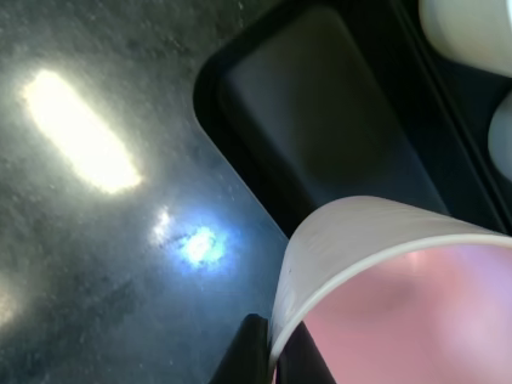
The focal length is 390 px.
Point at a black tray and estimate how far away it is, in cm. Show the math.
Position in the image: (341, 114)
Endpoints: (196, 114), (489, 119)
Size in the image = sqrt((489 - 196)**2 + (119 - 114)**2) = 293 px
True size ~ 15.5 cm
Distance = focal length * true size / size in the image = 390 * 15.5 / 293 = 20.6 cm
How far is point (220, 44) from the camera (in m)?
0.187
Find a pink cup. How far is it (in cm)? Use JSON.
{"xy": [476, 338], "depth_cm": 12.3}
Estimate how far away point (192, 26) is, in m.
0.183
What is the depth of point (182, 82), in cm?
19.1
